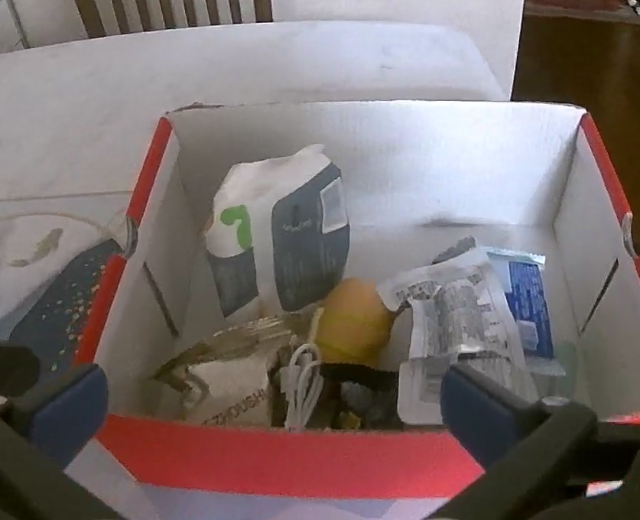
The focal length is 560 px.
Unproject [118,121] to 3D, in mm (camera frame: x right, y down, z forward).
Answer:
(-187, -130, 515)

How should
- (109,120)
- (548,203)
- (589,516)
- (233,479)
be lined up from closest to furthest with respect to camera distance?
(589,516), (233,479), (548,203), (109,120)

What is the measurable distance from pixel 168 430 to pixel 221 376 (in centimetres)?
7.9

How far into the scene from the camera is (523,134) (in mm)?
346

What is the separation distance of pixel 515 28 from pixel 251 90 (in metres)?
0.93

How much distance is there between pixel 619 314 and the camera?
0.28 m

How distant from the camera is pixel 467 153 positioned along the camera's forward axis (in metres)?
0.36

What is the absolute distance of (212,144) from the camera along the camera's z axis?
351 millimetres

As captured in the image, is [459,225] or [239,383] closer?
[239,383]

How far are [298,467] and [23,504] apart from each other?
0.599 ft

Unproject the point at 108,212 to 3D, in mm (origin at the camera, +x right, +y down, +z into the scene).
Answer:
(-163, -37, 433)

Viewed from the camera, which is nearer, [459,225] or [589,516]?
[589,516]

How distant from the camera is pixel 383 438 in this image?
20.4 centimetres

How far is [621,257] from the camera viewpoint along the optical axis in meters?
0.28

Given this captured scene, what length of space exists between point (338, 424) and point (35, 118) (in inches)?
17.69

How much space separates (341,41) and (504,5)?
2.576ft

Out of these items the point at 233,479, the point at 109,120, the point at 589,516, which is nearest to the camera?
the point at 589,516

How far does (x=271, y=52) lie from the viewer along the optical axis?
57.7 centimetres

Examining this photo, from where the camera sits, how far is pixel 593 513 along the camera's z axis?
0.203 ft

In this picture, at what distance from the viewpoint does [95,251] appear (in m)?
0.41

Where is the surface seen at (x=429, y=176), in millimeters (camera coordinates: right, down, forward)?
(71, -54, 373)

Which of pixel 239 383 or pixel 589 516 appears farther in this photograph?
pixel 239 383

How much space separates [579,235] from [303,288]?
180 mm
